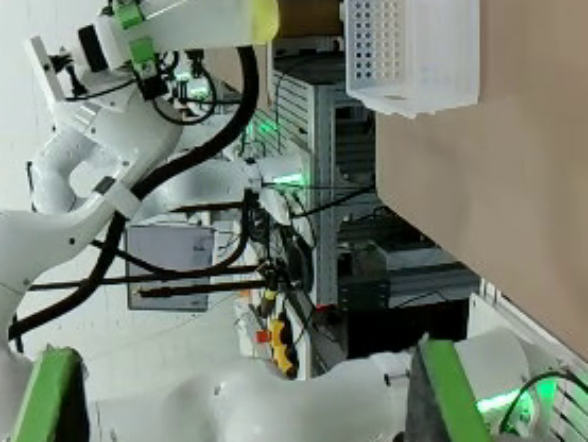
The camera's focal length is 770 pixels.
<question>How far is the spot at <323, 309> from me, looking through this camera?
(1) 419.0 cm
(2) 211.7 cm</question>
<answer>2</answer>
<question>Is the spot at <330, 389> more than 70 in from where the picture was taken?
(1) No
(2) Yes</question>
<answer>1</answer>
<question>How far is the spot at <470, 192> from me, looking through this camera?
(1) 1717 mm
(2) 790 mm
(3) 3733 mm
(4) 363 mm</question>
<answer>2</answer>
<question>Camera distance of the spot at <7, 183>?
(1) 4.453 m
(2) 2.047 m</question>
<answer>1</answer>
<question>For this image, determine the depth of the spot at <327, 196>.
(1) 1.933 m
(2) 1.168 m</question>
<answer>1</answer>
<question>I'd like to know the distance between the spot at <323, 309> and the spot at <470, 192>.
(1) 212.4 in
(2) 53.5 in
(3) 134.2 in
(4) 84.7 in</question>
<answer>2</answer>
